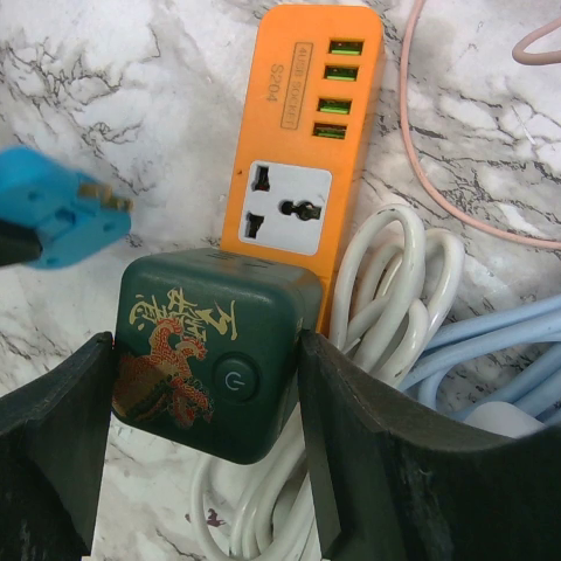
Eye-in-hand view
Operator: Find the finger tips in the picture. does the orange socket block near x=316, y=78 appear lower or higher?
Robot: In the picture, the orange socket block near x=316, y=78 appears higher than the finger tips.
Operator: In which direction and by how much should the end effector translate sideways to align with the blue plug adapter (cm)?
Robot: Looks like 7.0 cm left.
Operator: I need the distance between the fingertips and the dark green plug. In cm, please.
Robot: It measures 1.9 cm.
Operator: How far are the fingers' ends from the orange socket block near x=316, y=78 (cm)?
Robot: 10.9 cm, roughly.
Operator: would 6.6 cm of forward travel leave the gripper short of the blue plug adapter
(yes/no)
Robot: No.
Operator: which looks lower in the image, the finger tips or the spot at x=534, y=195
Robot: In the image, the finger tips appear lower than the spot at x=534, y=195.
